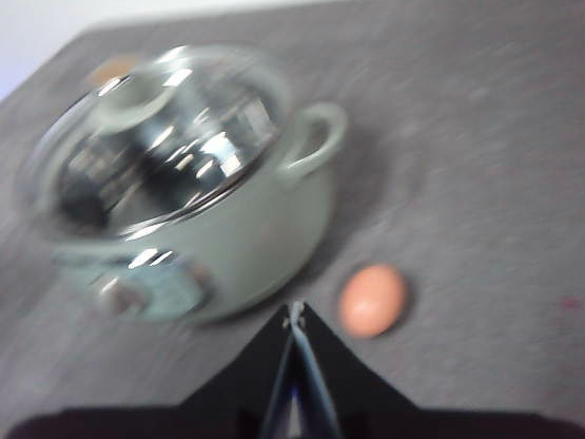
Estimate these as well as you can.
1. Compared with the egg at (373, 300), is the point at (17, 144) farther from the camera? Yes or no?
yes
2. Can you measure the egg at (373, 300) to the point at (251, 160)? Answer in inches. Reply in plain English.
Straight-line distance, the egg at (373, 300) to the point at (251, 160): 5.3 in.
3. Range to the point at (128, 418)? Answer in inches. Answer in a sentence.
Along the camera's viewing axis, the point at (128, 418) is 2.2 in out.
